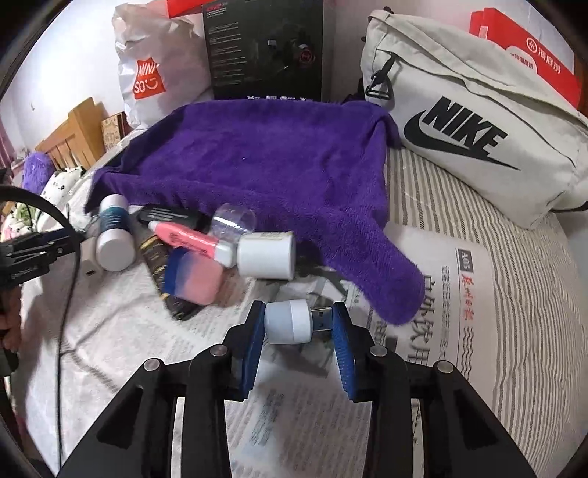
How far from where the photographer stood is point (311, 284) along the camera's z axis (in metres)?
0.144

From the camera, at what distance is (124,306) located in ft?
0.432

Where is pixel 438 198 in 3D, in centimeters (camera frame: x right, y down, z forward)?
(14.4, -5.3, 19.6)

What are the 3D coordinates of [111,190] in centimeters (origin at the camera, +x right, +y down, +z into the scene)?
(-22.5, -7.1, 19.6)

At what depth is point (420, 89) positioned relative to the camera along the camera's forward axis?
17.4 cm

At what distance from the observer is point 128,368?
0.104 metres

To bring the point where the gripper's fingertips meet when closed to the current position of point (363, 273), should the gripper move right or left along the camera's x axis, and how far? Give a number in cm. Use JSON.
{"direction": "right", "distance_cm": 3.8}

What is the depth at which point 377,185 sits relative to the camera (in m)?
0.146

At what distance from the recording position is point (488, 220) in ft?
0.590

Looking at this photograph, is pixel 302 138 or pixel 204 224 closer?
pixel 204 224

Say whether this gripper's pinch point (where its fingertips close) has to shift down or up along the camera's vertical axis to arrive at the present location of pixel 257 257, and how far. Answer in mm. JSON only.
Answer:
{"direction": "up", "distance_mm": 32}

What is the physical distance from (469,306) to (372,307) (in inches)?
2.89

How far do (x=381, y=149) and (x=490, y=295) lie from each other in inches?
6.11

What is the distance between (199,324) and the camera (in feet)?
0.421

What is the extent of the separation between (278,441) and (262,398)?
27mm

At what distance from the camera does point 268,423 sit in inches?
3.64

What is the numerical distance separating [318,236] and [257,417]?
11.3cm

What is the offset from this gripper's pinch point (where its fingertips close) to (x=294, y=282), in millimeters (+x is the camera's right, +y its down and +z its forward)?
(-4, -16, 16)

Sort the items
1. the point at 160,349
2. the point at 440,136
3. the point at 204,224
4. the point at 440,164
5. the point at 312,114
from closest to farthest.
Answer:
1. the point at 160,349
2. the point at 204,224
3. the point at 440,136
4. the point at 440,164
5. the point at 312,114

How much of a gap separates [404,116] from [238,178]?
20.3cm

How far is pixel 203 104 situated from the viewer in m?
0.294

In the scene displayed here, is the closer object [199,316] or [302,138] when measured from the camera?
[199,316]

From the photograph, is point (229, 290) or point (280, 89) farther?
point (280, 89)

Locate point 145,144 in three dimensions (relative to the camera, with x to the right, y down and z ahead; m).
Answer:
(-0.228, -0.157, 0.253)

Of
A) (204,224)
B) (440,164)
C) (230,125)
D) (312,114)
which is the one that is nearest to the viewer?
(204,224)

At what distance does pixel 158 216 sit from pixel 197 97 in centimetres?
32.1

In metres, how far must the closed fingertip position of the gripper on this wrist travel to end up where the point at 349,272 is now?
0.041
